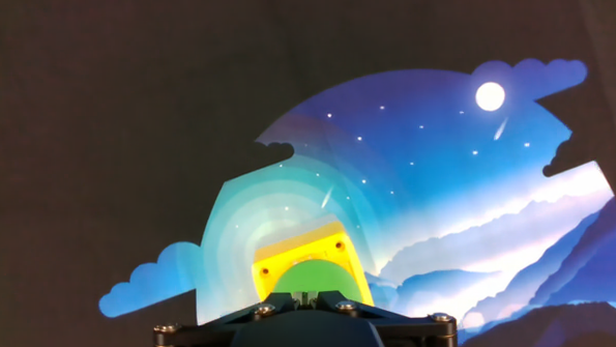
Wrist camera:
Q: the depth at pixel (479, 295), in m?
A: That's 0.393 m.
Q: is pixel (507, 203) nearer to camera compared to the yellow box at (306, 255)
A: no
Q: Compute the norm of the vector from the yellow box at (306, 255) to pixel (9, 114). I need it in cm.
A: Around 25.1 cm, point to point.
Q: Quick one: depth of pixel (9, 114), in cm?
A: It's 35.8 cm away.
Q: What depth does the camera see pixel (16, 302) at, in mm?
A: About 374 mm from the camera.
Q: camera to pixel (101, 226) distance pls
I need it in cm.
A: Roughly 37.1 cm.
